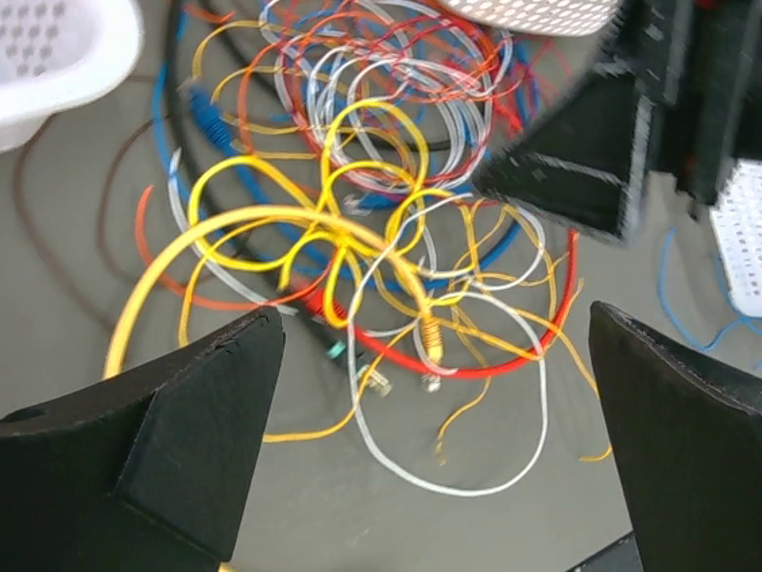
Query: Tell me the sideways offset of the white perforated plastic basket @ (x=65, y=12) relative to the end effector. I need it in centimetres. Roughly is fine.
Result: Compared with the fingertips, the white perforated plastic basket @ (x=65, y=12) sits off to the side by 15 centimetres to the left.
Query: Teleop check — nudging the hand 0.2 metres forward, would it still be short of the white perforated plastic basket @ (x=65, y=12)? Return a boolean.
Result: false
